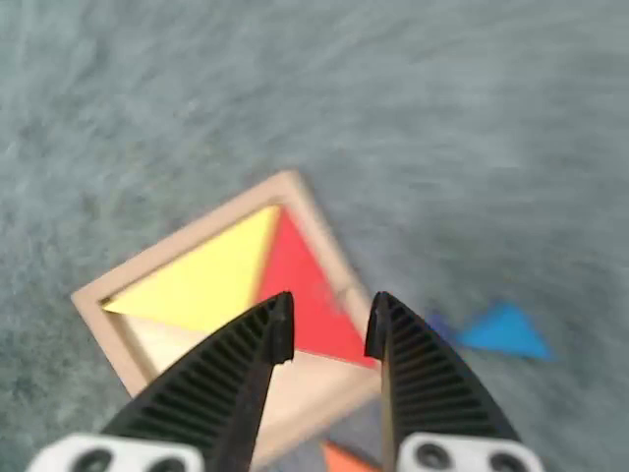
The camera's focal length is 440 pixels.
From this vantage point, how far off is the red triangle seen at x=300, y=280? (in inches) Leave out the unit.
8.8

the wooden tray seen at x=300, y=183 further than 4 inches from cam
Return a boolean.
true

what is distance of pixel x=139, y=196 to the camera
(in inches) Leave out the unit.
9.0

